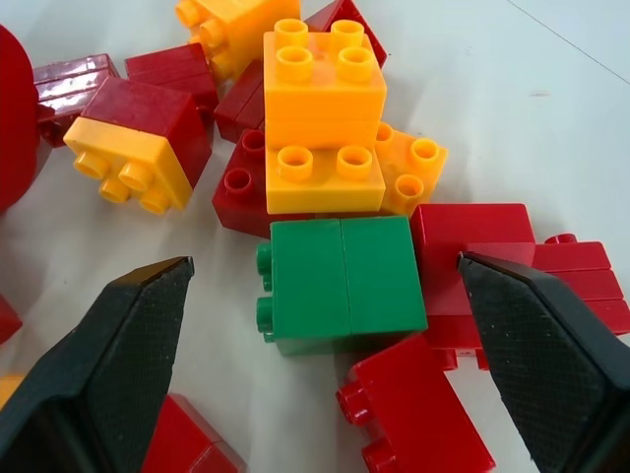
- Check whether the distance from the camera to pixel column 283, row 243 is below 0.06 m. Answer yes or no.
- No
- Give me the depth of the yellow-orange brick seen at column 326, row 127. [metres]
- 0.11 m
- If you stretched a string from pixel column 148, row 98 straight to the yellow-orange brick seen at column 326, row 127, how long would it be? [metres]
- 0.06 m
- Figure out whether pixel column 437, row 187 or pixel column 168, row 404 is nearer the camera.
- Pixel column 168, row 404
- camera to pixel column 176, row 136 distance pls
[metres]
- 0.12 m
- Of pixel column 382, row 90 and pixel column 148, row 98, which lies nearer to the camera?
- Pixel column 382, row 90
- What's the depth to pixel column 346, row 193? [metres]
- 0.11 m
